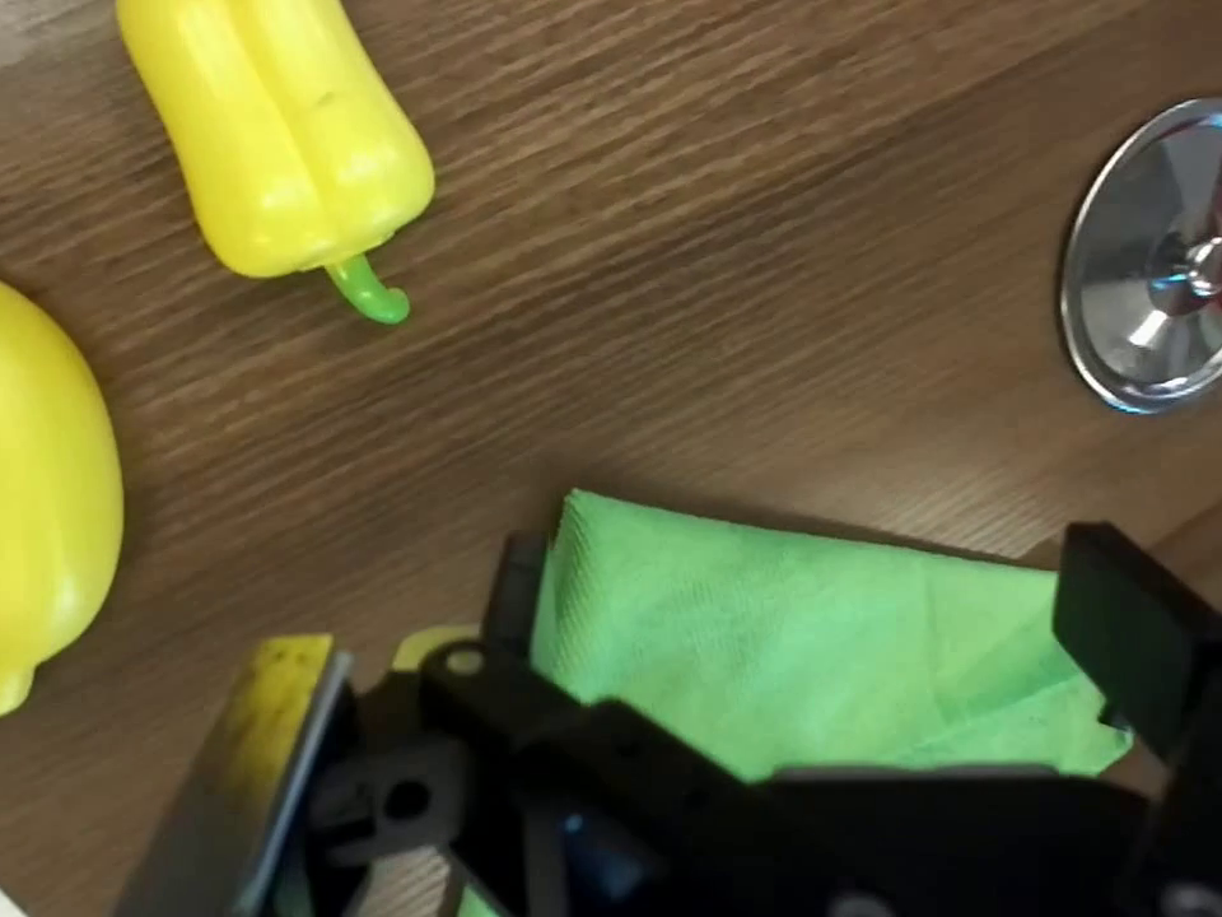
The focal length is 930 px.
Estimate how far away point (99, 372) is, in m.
0.206
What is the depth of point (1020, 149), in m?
0.266
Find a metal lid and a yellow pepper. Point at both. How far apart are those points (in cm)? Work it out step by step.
Metal lid: pixel (1186, 220), depth ≈ 28.8 cm
Yellow pepper: pixel (303, 157), depth ≈ 18.4 cm
Offset across the image ≈ 23.3 cm
Depth offset = 28.8 − 18.4 = 10.4 cm
Straight-line distance = √(offset across the image² + depth offset²) = √(23.3² + 10.4²) = 25.5 cm
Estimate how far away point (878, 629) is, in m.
0.297
